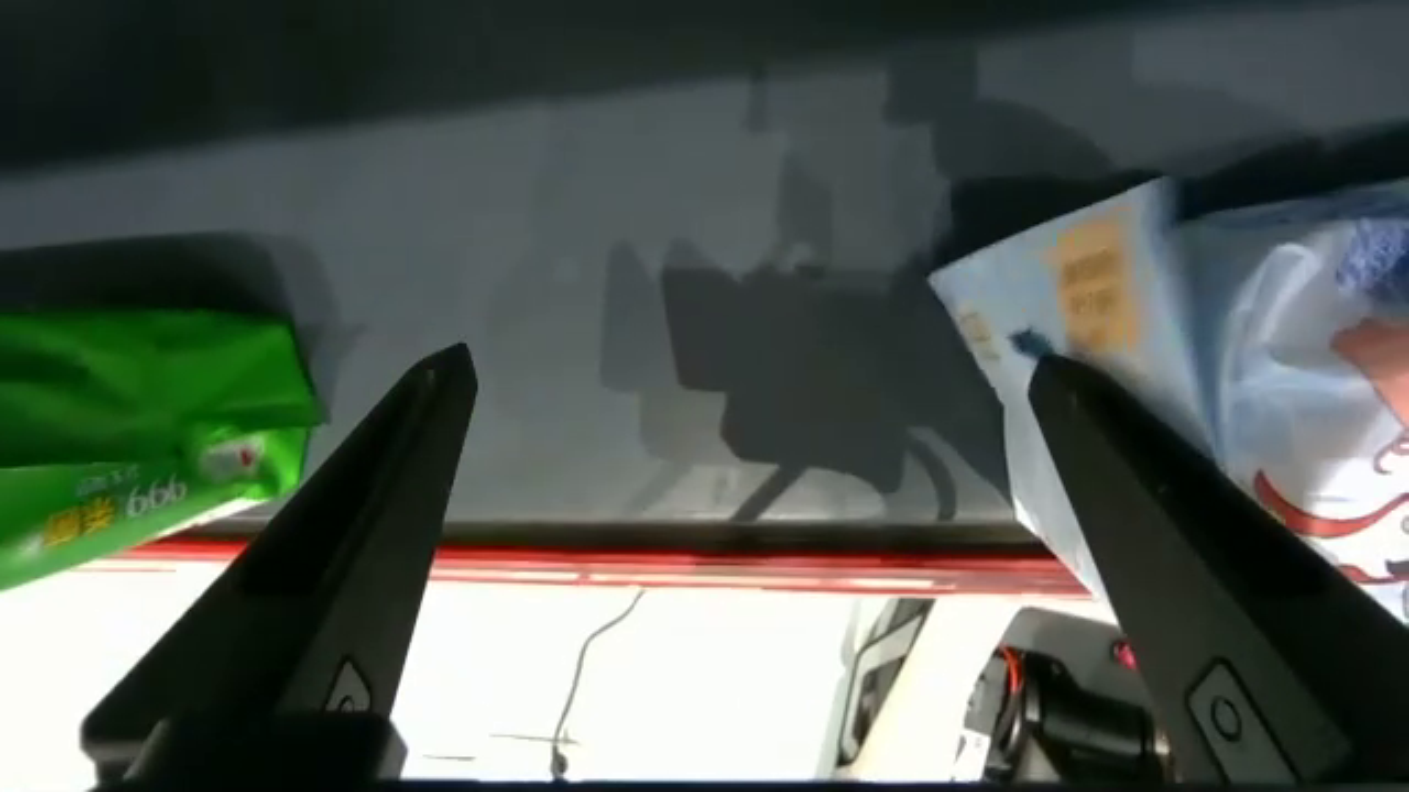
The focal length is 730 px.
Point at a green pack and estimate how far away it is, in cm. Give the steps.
Position in the image: (159, 403)
Endpoints: (161, 311), (161, 533)
Size in pixels = 533 − 311 = 222 px
True size ≈ 6.3 cm
Distance from the camera = focal length × true size / size in pixels = 730 × 6.3 / 222 = 20.7 cm
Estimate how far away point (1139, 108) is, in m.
0.191
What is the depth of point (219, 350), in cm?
21.9
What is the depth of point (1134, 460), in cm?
9.9
